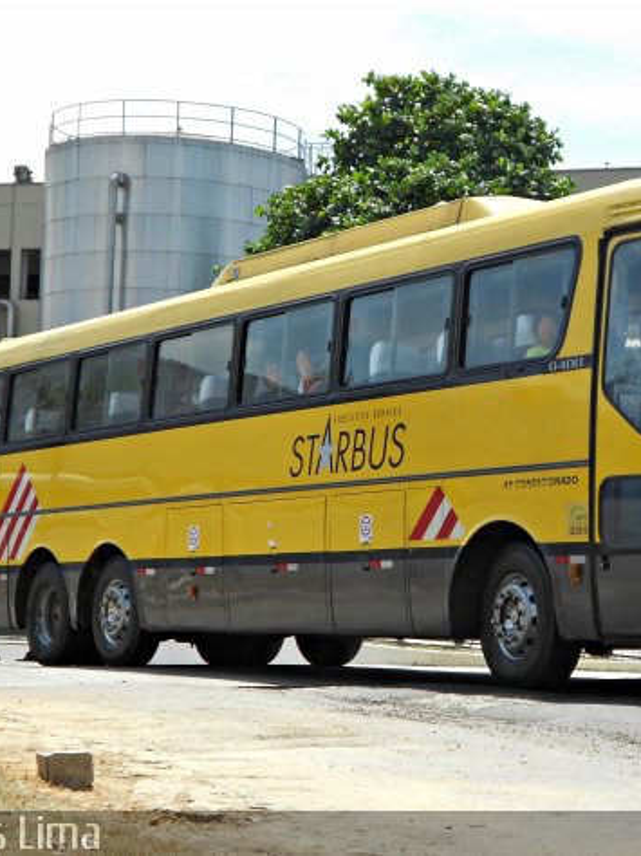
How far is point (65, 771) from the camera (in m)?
9.078
